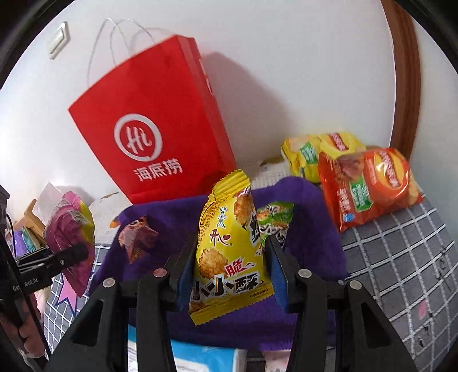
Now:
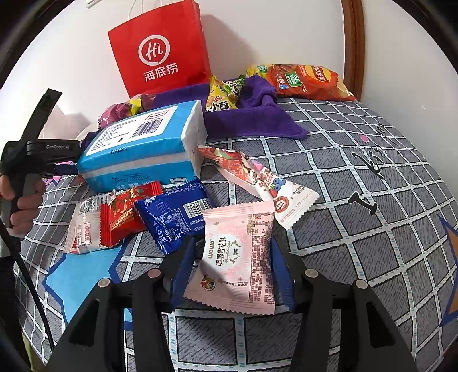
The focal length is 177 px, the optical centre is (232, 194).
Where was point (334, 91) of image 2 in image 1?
[405, 201]
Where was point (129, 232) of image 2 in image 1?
out of view
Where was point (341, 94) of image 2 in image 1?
[411, 200]
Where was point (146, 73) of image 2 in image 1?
[137, 170]
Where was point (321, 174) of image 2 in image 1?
out of view
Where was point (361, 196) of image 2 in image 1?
out of view
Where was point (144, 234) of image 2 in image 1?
out of view
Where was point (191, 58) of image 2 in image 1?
[200, 150]
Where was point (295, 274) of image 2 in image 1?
on the gripper
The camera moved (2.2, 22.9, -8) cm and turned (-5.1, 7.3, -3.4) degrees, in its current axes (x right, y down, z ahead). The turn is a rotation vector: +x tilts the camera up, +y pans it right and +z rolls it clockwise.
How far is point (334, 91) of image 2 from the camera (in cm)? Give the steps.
In image 1: (405, 201)
Lens distortion: too large to triangulate
Depth by eye ≈ 28.4 cm
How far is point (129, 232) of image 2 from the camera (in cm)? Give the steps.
In image 1: out of view, so can't triangulate
Depth by eye ≈ 13.4 cm
